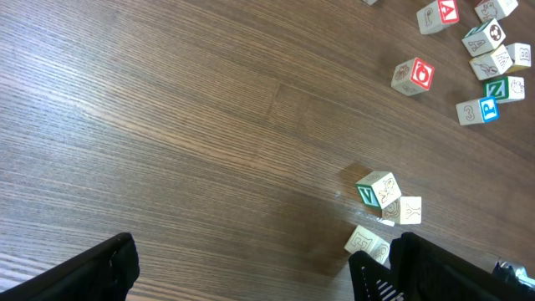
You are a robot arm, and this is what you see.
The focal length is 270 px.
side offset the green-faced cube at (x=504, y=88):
31 cm right
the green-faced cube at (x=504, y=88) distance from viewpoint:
36 cm
